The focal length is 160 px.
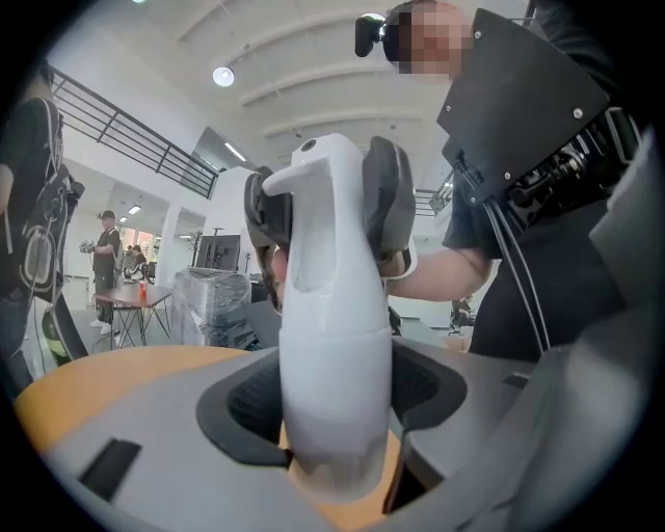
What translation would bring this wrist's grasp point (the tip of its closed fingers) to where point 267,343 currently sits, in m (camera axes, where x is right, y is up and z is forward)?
(-0.385, -0.421, 0.707)

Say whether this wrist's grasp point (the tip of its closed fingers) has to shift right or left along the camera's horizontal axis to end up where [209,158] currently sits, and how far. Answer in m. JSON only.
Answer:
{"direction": "left", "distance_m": 4.305}

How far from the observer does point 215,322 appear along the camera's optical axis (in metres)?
1.079

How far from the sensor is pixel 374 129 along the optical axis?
4.338m

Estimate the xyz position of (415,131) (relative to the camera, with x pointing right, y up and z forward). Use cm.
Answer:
(279.0, 441.8, 399.4)

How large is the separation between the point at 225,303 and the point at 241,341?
448 mm

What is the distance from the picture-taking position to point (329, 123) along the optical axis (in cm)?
435.7

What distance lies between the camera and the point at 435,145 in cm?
424.6

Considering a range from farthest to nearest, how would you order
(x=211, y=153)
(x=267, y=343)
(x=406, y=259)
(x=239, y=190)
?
(x=211, y=153) > (x=239, y=190) > (x=267, y=343) > (x=406, y=259)

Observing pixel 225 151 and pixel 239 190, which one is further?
pixel 225 151

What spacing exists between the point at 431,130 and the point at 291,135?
16.374 feet

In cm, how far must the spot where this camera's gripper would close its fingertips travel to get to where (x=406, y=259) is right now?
9.6

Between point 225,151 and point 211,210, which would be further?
point 225,151

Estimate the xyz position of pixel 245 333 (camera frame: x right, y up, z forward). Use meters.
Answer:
(-0.630, -0.517, 1.000)

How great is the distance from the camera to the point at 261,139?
482.4 centimetres

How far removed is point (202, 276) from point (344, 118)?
5.883 m

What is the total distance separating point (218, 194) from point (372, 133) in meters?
5.379

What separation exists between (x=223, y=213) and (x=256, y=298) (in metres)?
2.854

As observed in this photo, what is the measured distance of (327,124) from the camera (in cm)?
440.5

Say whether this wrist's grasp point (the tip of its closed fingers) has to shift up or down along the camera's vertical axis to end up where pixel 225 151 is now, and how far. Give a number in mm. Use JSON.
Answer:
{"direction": "up", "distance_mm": 4019}

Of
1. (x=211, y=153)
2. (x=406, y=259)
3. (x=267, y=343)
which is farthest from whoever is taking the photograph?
(x=211, y=153)

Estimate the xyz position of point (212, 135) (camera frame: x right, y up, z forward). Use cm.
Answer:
(-380.6, 403.8, 341.3)

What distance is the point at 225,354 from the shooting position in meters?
0.614

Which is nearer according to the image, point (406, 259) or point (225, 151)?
point (406, 259)

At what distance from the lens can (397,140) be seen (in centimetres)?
456.9

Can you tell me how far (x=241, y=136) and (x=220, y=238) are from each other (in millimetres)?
4104

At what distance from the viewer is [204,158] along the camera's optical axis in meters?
3.872
